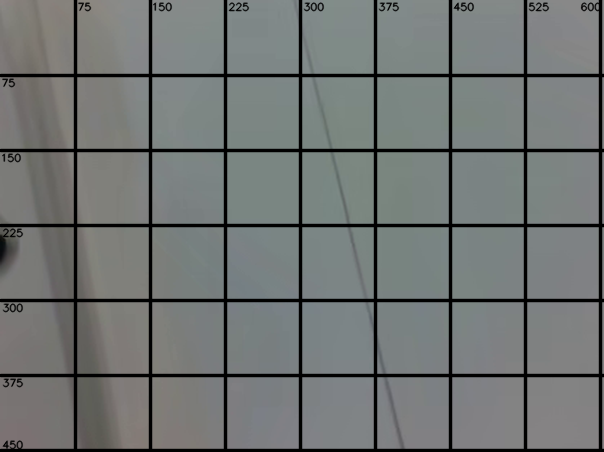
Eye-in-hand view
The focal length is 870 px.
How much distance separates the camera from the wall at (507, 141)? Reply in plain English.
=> Depth: 504 millimetres.
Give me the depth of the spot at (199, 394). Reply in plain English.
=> The spot at (199, 394) sits about 904 millimetres away.
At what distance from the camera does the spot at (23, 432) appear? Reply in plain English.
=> It's 1293 millimetres away.
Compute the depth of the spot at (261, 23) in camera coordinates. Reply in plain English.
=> I'd say 715 millimetres.
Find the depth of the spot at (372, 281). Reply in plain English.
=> It's about 632 millimetres away.
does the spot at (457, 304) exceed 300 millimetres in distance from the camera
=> yes
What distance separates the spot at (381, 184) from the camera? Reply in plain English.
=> 608 millimetres.
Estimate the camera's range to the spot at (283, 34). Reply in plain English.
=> Around 690 millimetres.
